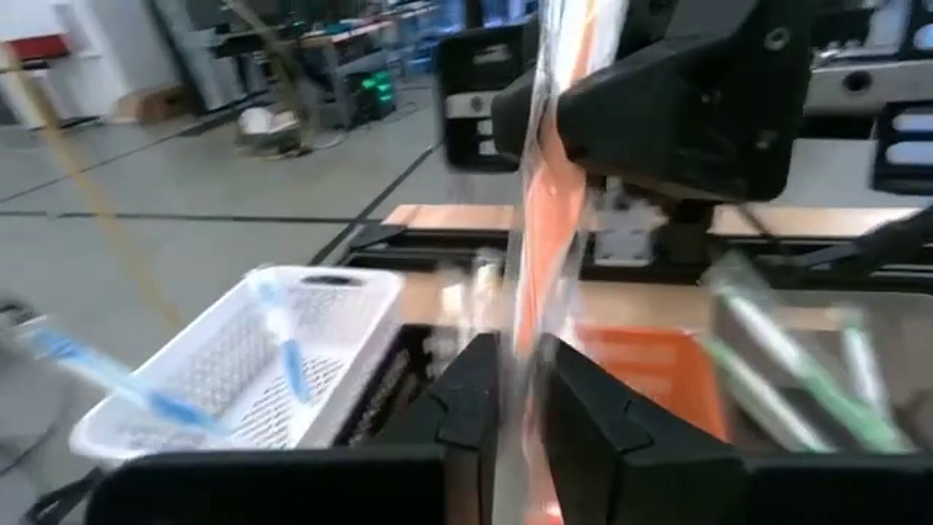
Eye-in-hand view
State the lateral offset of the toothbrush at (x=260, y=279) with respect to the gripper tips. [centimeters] 18.9 centimeters to the left or so.
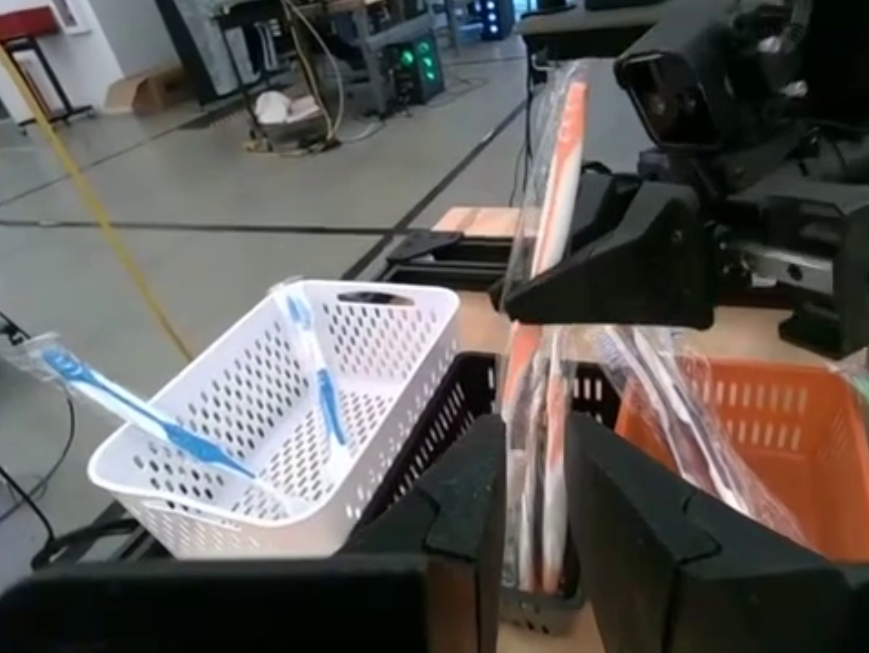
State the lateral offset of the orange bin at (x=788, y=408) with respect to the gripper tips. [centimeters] 15.9 centimeters to the right or so.
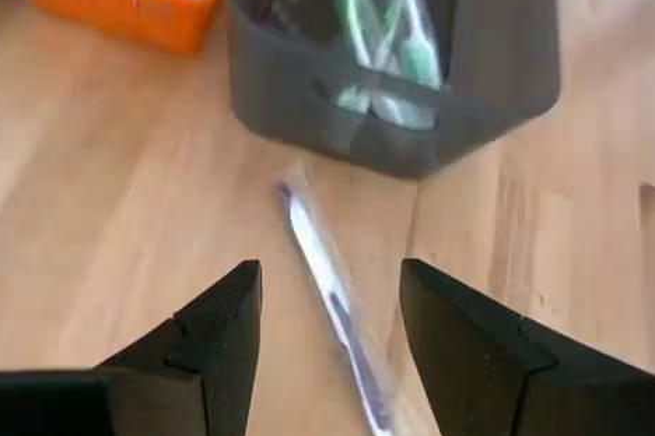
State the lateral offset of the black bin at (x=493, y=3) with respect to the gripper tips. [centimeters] 10.9 centimeters to the right or so.
